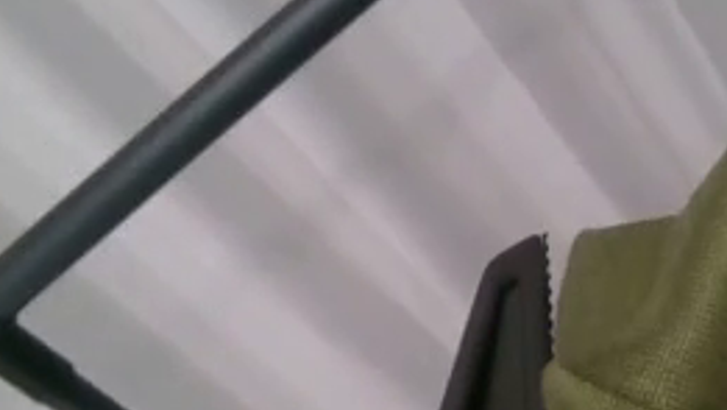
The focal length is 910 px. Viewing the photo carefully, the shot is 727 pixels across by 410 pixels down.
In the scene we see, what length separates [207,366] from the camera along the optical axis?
1.150 metres

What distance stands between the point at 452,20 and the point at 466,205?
0.233 metres

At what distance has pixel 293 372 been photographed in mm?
1186

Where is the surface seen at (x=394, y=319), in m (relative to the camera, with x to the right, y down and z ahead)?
(0.044, 0.151, 1.191)

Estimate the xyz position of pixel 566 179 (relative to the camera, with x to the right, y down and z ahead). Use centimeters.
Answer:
(26.8, -3.3, 116.3)

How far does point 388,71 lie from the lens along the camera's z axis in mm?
1068

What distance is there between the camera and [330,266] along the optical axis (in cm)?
114.3

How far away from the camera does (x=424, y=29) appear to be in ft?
3.467

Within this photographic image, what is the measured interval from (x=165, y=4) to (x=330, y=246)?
1.131 feet

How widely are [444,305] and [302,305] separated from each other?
189mm

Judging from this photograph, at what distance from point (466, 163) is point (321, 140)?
18.5 cm

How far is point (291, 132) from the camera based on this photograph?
1066 millimetres

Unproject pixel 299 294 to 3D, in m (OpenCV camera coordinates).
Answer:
(-0.075, 0.112, 1.145)

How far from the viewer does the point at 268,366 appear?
3.849 ft

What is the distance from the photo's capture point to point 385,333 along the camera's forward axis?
3.924 feet

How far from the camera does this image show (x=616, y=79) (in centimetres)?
112.8
